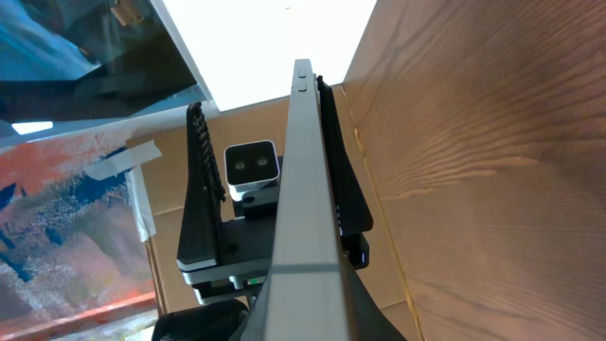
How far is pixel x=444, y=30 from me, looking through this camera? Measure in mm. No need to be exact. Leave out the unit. 393
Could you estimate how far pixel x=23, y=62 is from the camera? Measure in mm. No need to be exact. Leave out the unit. 554
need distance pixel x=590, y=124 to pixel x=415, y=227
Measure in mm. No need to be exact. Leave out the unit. 415
